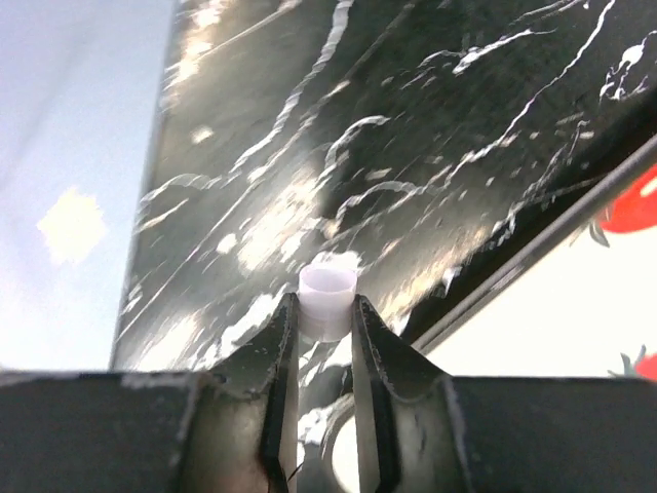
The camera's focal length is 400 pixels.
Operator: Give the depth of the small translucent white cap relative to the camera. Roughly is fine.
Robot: About 0.13m from the camera.
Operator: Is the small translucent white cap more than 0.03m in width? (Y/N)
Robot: N
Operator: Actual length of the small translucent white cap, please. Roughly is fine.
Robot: About 0.03m, I think.
